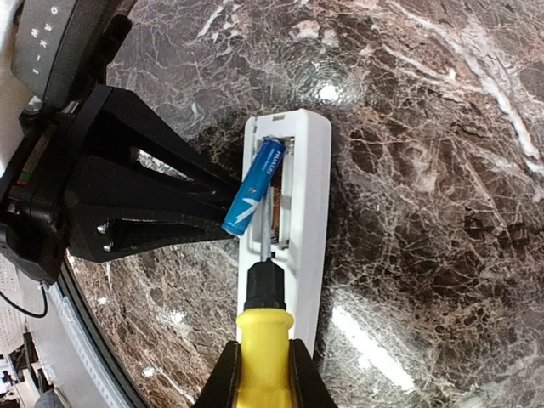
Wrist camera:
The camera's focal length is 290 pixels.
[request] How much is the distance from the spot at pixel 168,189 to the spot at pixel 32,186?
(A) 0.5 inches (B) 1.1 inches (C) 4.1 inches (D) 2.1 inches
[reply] D
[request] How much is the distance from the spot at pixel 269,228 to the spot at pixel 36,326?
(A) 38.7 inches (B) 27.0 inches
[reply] B
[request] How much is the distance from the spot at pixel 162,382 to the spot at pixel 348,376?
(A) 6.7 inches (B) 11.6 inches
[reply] A
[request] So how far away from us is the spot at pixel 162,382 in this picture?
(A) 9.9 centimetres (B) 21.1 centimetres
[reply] B
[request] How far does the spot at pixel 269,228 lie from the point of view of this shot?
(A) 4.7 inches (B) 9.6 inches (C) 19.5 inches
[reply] A
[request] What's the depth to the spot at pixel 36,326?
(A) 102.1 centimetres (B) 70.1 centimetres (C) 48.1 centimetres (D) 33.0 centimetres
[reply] C
